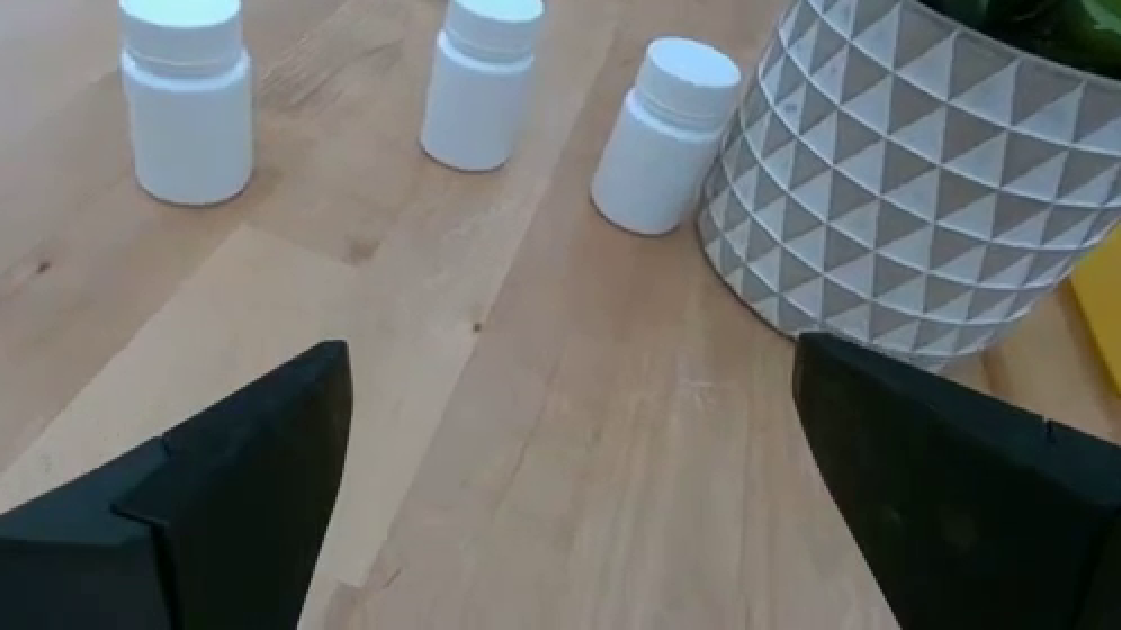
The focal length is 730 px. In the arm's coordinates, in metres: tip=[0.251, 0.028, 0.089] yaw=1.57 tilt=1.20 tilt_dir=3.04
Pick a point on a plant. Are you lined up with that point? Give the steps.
Plant: pixel (946, 113)
Going straight down, the gripper lands at: (444, 620)
Gap right in the picture ≈ 0.119 m
Gap up in the picture ≈ 0.107 m
Picture right, in the arm's axes = (cos(yaw), sin(yaw)) = (cos(1.57), sin(1.57)) = (0.001, 1.000)
Picture up, in the arm's axes = (-sin(yaw), cos(yaw)) = (-1.000, 0.001)
Move = gap right × picture right + gap up × picture up = 0.119 × (0.001, 1.000) + 0.107 × (-1.000, 0.001) = (-0.107, 0.119) m
Target = tip + move = (0.251, 0.028) + (-0.107, 0.119) = (0.144, 0.147) m
Length of the move = √((-0.107)² + 0.119²) = 0.160 m
Lined up (within 0.02 m)? 0.160 ≥ 0.02, so no
